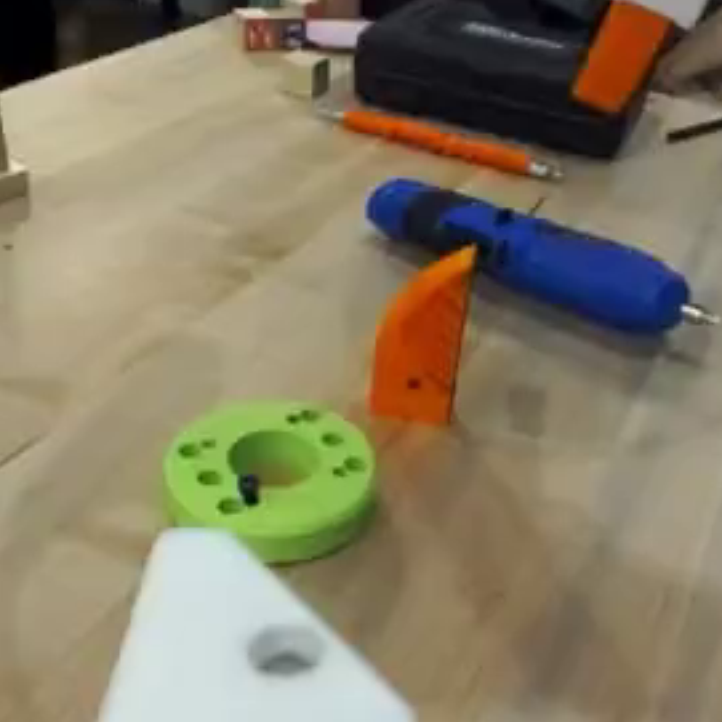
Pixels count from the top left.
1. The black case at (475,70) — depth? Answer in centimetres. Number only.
76.5
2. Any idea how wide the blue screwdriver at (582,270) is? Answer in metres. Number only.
0.043
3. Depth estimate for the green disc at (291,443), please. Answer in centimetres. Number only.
41.7
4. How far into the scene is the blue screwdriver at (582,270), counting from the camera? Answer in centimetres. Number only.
54.1
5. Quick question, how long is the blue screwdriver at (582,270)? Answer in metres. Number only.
0.223
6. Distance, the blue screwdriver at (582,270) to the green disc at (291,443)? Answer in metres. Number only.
0.213
